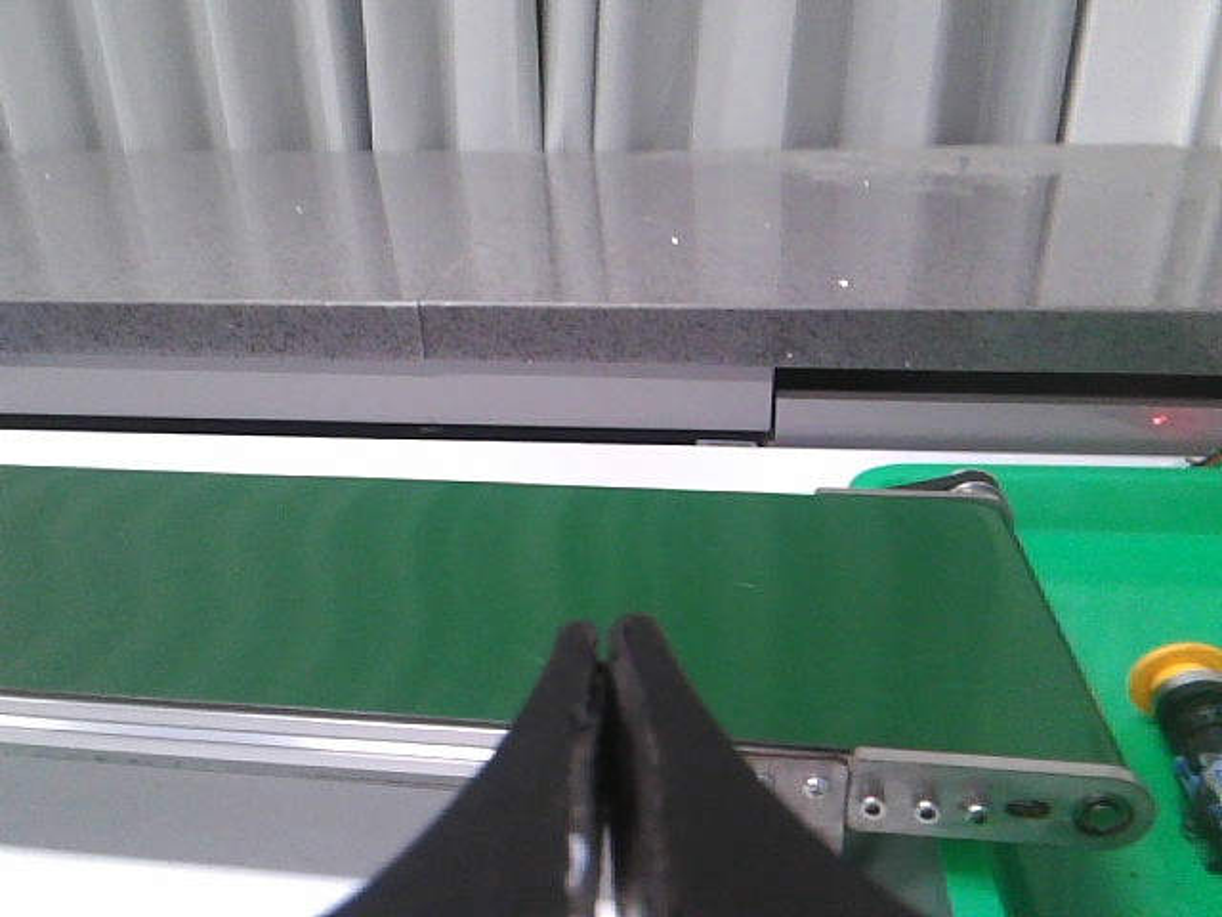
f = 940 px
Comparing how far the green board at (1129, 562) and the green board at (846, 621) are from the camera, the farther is the green board at (1129, 562).
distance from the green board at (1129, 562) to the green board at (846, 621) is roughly 23 cm
